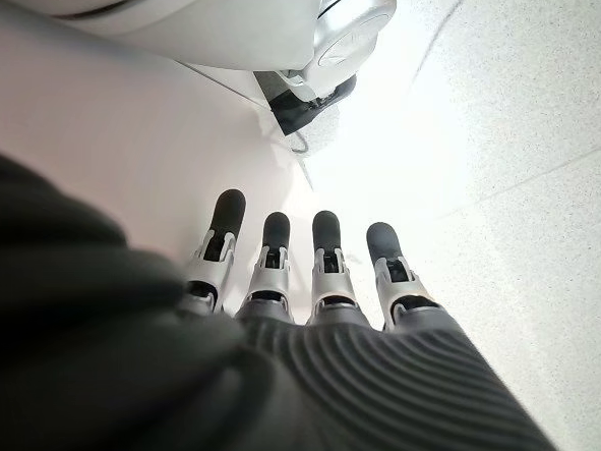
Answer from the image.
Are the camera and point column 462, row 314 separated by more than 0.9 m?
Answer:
no
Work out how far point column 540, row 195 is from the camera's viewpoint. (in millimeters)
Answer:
547 mm.
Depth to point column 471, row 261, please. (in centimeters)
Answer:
Around 59 cm.
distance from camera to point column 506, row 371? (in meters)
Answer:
I'd estimate 0.63 m.
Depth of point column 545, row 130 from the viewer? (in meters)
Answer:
Close to 0.52 m.
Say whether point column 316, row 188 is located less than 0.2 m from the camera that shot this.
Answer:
no
